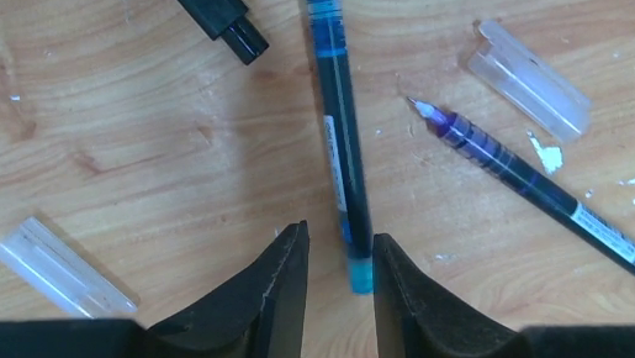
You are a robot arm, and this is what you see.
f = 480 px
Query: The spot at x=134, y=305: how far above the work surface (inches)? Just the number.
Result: 0.0
